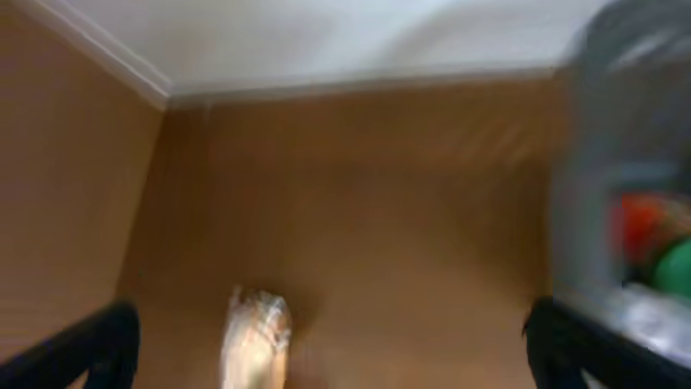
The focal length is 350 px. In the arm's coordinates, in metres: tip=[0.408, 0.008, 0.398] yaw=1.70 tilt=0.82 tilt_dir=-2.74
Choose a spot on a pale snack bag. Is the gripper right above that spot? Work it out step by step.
Pale snack bag: at (257, 337)
Going straight down, the gripper lands at: (428, 315)
Error right in the picture ≈ -0.231 m
Error up in the picture ≈ -0.032 m
Picture right, in the arm's axes = (cos(yaw), sin(yaw)) = (cos(1.70), sin(1.70)) = (-0.129, 0.992)
Picture up, in the arm's axes = (-sin(yaw), cos(yaw)) = (-0.992, -0.129)
Move = error right × picture right + error up × picture up = -0.231 × (-0.129, 0.992) + (-0.032) × (-0.992, -0.129) = (0.062, -0.225) m
Target = tip + move = (0.408, 0.008) + (0.062, -0.225) = (0.470, -0.217) m
Length of the move = √(0.062² + (-0.225)²) = 0.233 m
Lined up (within 0.02 m)? 0.233 ≥ 0.02, so no
